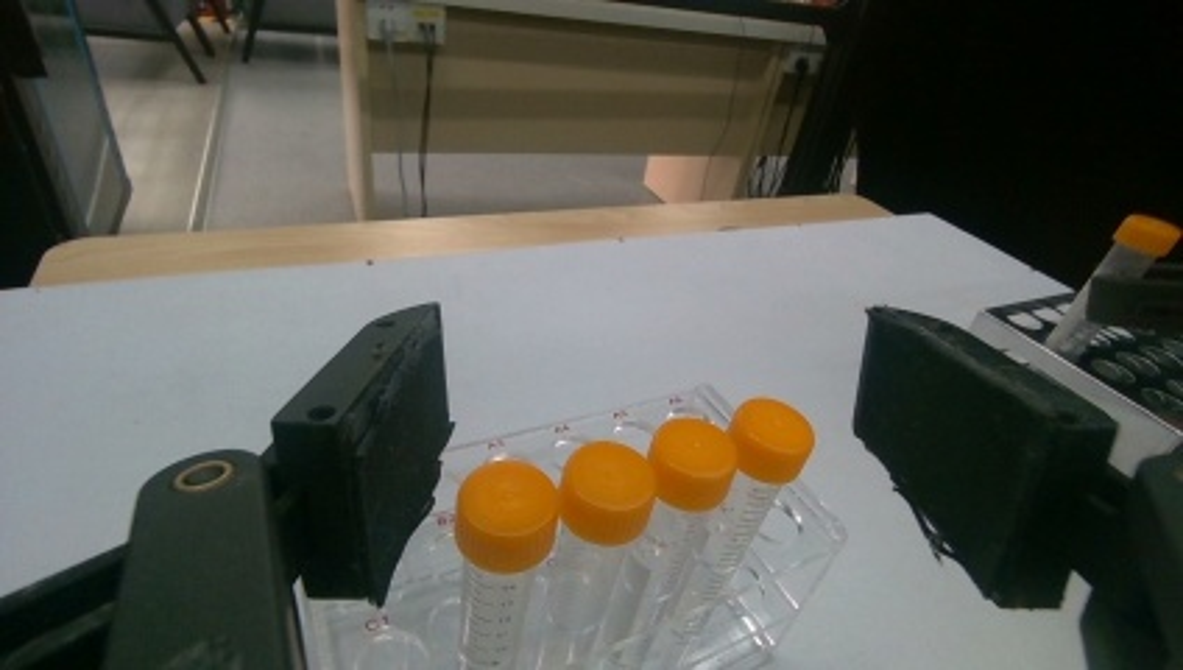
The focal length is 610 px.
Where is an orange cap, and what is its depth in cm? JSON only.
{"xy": [506, 498], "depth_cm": 12.1}
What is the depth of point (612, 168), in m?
2.62
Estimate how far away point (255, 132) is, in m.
2.45
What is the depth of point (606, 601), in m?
0.15
